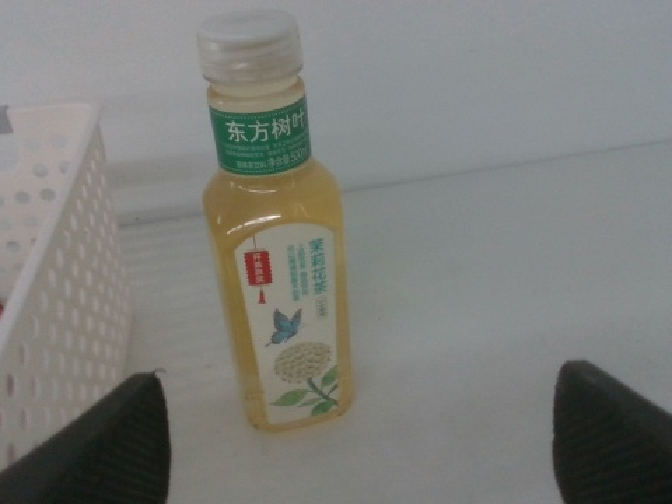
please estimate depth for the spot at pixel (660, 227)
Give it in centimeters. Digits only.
47.5
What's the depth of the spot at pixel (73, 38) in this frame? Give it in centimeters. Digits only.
44.1
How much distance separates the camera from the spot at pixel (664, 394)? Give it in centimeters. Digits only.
34.2
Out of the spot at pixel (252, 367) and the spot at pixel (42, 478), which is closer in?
spot at pixel (42, 478)
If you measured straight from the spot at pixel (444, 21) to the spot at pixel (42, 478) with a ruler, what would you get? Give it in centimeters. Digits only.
47.3
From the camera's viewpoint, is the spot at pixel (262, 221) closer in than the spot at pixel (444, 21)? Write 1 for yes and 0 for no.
1
